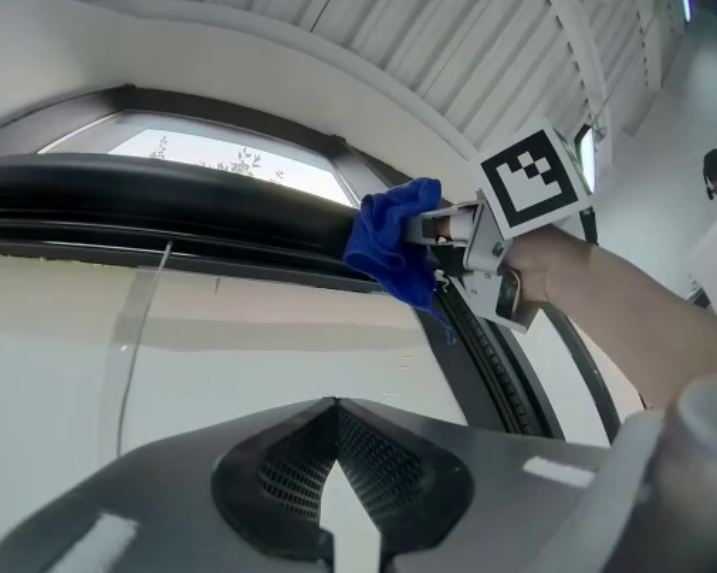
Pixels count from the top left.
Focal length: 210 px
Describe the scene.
A wide-angle view shows a window with a dark frame under a white, ribbed ceiling. On the right, a person's arm reaches in with a hand-held gripper that carries a black-and-white marker and holds a blue cloth against the frame. Another gripper with dark, textured fingers is at the bottom edge.
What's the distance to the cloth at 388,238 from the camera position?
20.8 centimetres
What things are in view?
In view are a blue cloth, a hand-held gripper with a black-and-white marker, a person's arm, a dark-framed window, a white ribbed ceiling and another gripper at the bottom edge.
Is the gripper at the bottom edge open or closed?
The fingertips of the gripper at the bottom edge look closed together.
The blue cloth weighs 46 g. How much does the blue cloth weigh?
46 g
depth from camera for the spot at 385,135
98.7 centimetres
